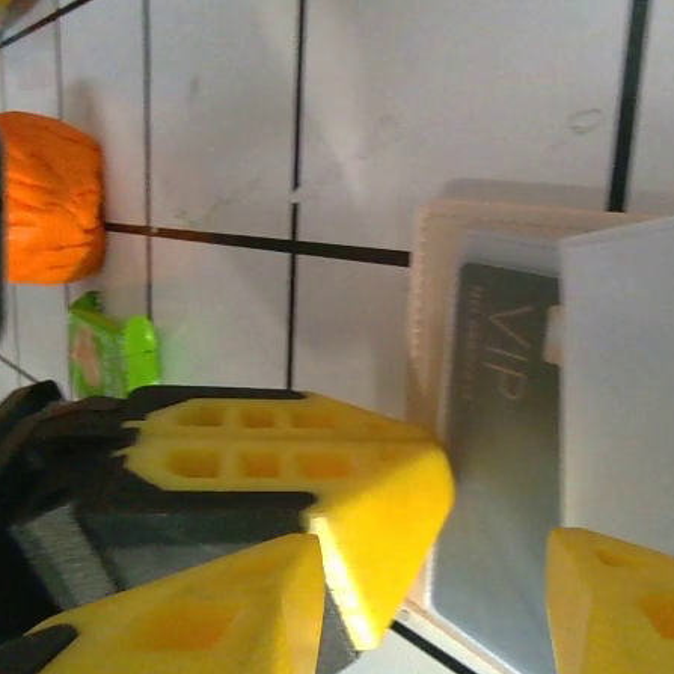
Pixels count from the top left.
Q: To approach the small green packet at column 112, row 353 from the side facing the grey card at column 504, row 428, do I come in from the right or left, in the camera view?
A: right
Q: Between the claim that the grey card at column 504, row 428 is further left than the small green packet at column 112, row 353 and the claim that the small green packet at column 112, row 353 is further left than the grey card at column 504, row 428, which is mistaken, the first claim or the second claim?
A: the first claim
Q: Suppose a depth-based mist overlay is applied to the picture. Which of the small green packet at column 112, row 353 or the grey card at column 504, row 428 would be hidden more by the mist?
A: the small green packet
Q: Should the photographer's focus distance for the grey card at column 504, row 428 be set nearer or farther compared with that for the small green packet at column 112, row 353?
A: nearer
